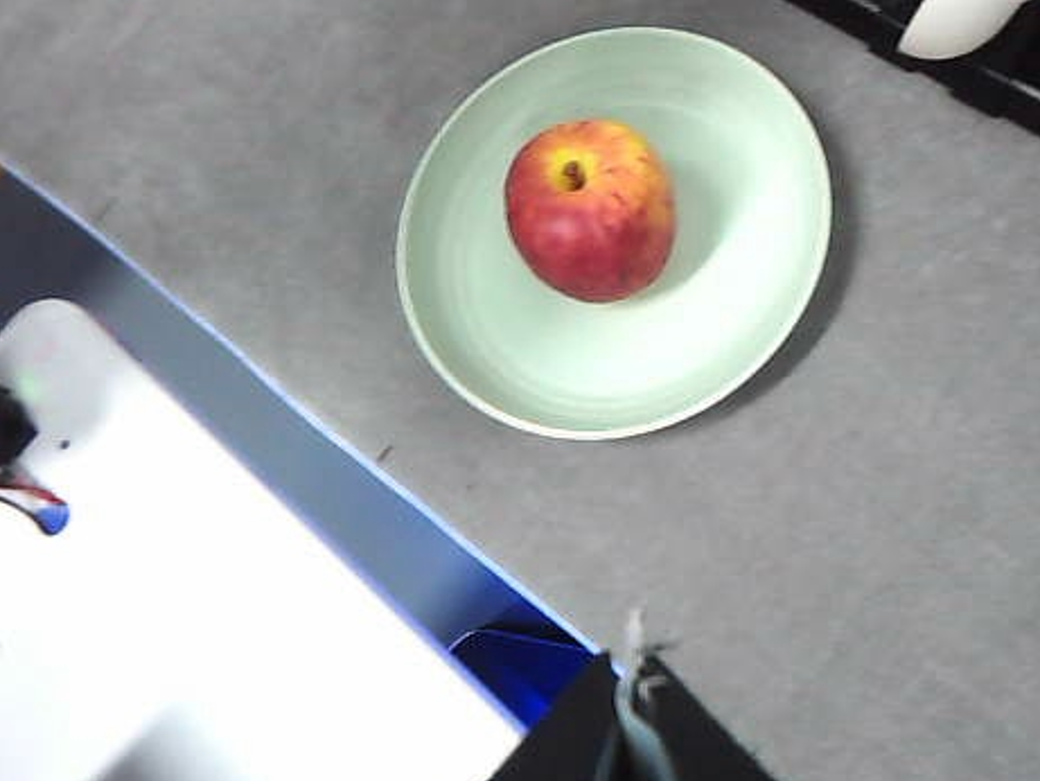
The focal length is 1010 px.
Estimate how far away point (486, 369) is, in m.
0.47
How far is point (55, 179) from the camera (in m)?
0.55
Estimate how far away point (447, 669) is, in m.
0.45
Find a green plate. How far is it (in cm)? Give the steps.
Location: (747, 215)
Edges: (398, 234), (831, 234)
Size in pixels = 831 − 398 = 433 px
Actual size ≈ 19.7 cm
Distance from the camera = focal length × actual size ÷ size in pixels = 1010 × 19.7 ÷ 433 = 46.0 cm
